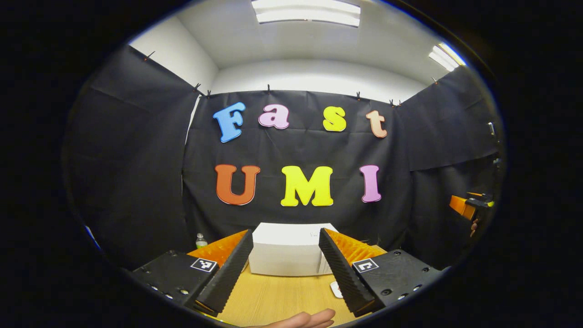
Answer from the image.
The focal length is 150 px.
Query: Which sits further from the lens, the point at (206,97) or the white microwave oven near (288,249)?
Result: point at (206,97)
